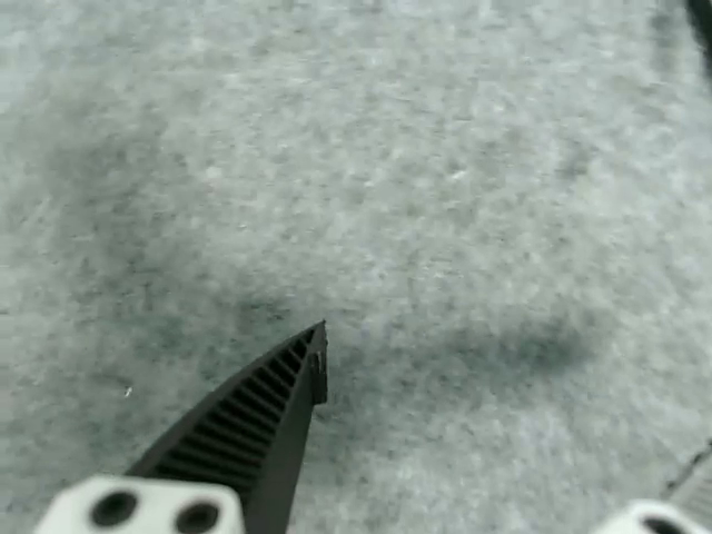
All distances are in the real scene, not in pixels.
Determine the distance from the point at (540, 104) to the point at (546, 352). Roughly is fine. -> Approximately 69 millimeters.
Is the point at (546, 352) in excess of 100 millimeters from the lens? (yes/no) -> Yes.
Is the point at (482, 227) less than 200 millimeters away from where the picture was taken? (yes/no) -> Yes.
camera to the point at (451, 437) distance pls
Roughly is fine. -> Approximately 130 millimeters.
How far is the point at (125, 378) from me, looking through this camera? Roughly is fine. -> Approximately 140 millimeters.
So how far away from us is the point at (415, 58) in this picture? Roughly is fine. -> Approximately 150 millimeters.
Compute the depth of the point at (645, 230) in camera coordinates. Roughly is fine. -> Approximately 133 millimeters.
